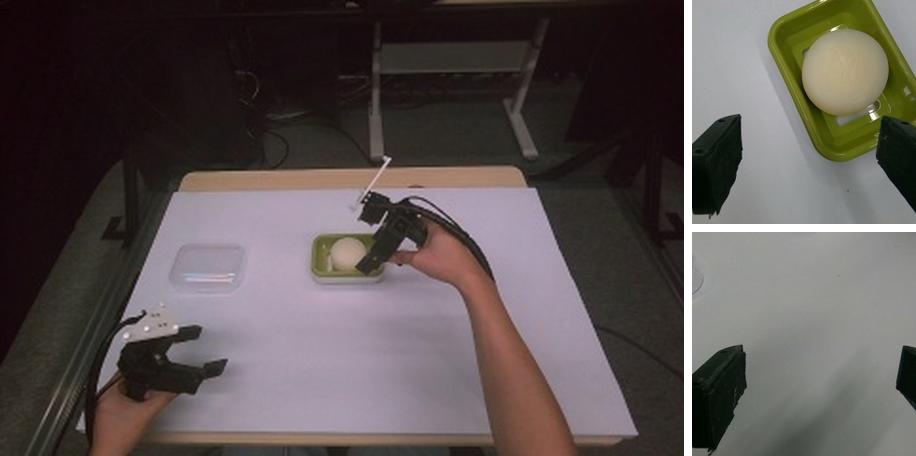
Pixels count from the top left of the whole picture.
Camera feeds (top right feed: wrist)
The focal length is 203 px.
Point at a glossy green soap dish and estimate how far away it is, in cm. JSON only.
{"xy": [900, 100], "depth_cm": 17.0}
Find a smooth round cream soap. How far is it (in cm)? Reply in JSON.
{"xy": [844, 72], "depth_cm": 14.8}
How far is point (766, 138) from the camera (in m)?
0.193
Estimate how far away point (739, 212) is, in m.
0.188
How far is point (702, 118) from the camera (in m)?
0.201
